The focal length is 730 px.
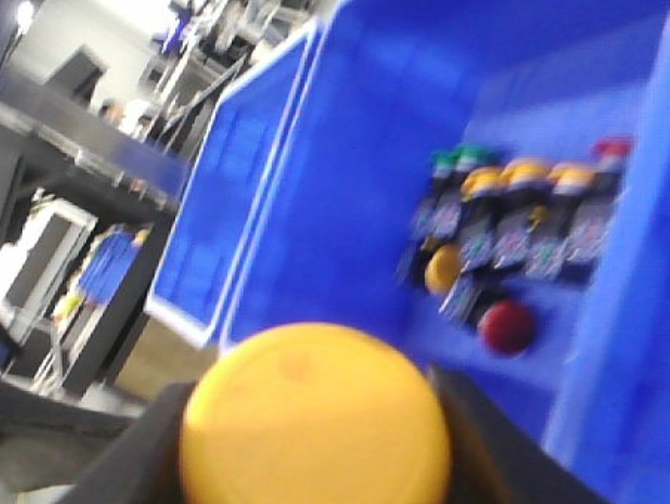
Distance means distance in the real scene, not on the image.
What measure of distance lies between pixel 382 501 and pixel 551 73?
0.557 meters

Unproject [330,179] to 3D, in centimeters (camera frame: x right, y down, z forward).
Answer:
(-0.4, -6.4, 64.5)

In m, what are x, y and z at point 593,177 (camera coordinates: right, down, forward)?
(0.165, -0.048, 0.477)

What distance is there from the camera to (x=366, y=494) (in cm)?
9.7

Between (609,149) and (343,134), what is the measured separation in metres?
0.249

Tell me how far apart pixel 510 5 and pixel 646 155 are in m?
0.333

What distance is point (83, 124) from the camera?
106.9cm

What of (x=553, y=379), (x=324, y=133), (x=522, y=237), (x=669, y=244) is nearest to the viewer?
(x=669, y=244)

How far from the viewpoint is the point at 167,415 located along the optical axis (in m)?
0.098

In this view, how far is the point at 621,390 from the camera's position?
236mm

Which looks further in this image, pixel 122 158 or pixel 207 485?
pixel 122 158

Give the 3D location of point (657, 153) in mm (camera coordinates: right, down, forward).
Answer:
(103, -32, 241)

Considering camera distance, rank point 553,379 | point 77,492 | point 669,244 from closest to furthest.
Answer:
1. point 77,492
2. point 669,244
3. point 553,379

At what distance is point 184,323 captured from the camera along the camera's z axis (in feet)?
2.494

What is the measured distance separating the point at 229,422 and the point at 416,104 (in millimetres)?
604

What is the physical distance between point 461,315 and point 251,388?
455 millimetres

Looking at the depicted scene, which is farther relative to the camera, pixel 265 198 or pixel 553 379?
pixel 265 198

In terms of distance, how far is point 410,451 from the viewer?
0.101m

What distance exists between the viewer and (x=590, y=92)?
546 millimetres

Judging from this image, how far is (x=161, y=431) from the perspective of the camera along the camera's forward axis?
0.094 meters

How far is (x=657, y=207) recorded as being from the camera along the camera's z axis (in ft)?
0.770

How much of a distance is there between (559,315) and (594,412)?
28.1cm
